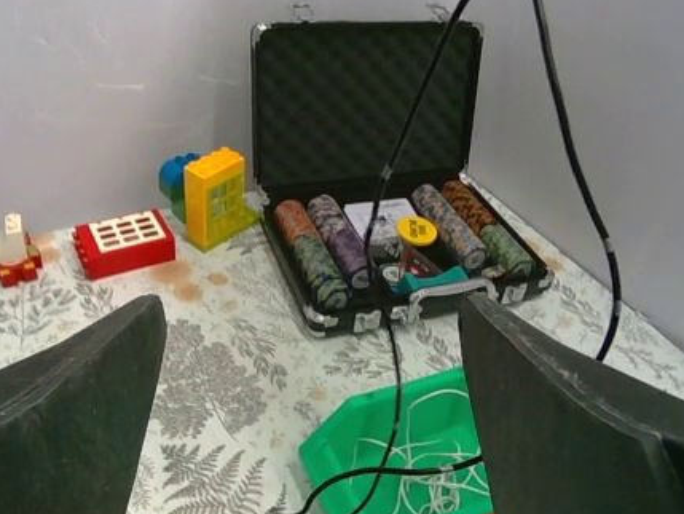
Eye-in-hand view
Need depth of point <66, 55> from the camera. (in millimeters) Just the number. 673
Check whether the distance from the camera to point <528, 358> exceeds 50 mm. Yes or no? Yes.
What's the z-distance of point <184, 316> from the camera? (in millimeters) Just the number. 651
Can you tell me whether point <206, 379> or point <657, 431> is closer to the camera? point <657, 431>
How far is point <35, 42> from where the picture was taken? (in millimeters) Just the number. 648
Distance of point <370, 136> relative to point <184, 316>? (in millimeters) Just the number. 333
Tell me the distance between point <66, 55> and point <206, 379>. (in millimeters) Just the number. 392
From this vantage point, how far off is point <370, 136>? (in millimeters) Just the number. 803
